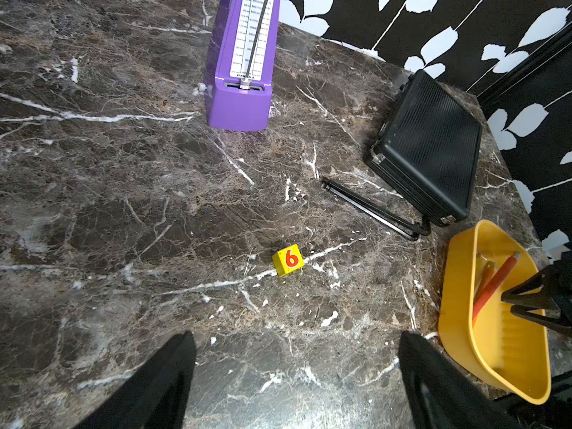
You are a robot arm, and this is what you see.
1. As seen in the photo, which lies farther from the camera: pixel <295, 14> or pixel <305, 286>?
In terms of distance to the camera, between pixel <295, 14> and pixel <305, 286> the larger belongs to pixel <295, 14>.
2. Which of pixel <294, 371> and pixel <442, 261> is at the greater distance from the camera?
Of pixel <294, 371> and pixel <442, 261>, the more distant from the viewpoint is pixel <442, 261>.
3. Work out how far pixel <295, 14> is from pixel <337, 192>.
A straight line from pixel <295, 14> to pixel <337, 192> would be 39.6 centimeters long.
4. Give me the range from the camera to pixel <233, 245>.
From where the picture was taken, pixel <233, 245> is about 31.1 centimeters away.
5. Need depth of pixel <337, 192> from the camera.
In camera coordinates, pixel <337, 192> has a depth of 39.1 centimeters.
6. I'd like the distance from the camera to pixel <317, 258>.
In camera coordinates, pixel <317, 258> has a depth of 34.3 centimeters.
